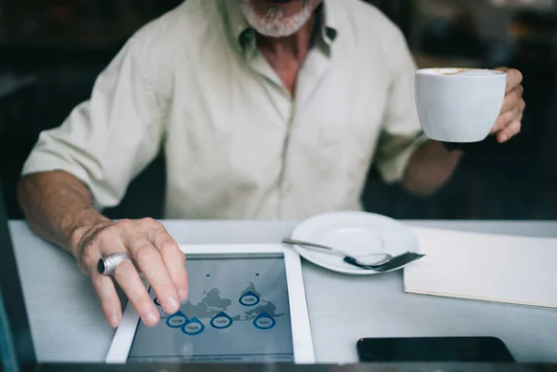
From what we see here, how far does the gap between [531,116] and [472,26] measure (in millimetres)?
248

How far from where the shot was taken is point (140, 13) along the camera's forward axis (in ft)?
2.20

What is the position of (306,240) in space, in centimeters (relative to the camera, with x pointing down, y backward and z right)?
(7, -59, 4)

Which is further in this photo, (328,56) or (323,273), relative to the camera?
(328,56)

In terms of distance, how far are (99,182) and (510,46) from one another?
978 mm

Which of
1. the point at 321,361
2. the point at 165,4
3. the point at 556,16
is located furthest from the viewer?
the point at 556,16

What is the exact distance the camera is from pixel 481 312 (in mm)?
478

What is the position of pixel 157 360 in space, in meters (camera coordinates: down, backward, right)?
(0.12, -0.32, -0.09)

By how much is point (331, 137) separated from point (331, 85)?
0.34ft

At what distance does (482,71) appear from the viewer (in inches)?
18.0

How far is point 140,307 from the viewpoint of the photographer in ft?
1.29

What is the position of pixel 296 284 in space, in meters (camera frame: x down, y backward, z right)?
(0.11, -0.49, 0.02)

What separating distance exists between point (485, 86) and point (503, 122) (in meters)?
0.14

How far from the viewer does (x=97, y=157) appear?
78 centimetres

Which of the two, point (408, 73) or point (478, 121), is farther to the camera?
point (408, 73)

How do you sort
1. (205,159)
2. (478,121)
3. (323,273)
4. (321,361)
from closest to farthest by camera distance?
(321,361) → (478,121) → (323,273) → (205,159)

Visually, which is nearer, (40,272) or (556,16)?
(40,272)

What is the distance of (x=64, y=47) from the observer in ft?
2.37

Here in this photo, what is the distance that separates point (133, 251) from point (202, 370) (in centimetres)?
16

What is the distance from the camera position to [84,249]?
0.48 meters

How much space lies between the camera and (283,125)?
880 millimetres

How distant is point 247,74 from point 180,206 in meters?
0.28

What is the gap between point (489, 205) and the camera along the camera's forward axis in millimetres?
1565
